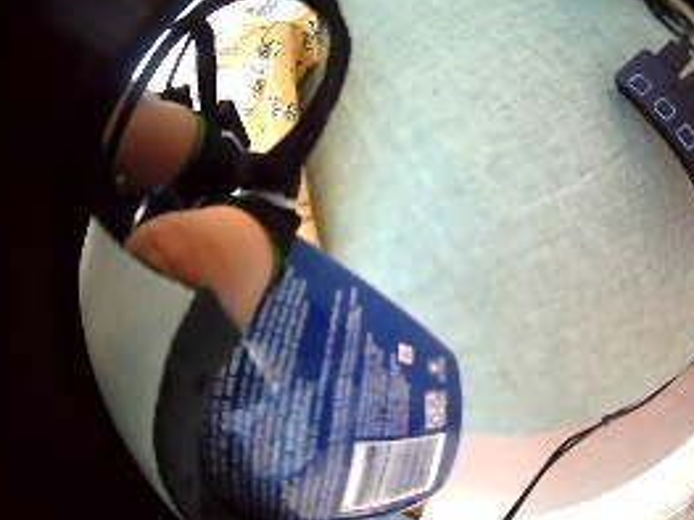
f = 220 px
The depth of the spot at (383, 159) is 5.7 in.
In this image, the depth of the spot at (494, 302) is roughly 4.4 in.
The estimated depth of the spot at (468, 331) from the camera is 5.1 in.
In camera coordinates, the spot at (568, 349) has a depth of 3.1 in.
Out of the spot at (288, 122) and the spot at (478, 96), the one further from the camera is the spot at (288, 122).
In this image, the depth of the spot at (436, 80) is roughly 4.1 in.
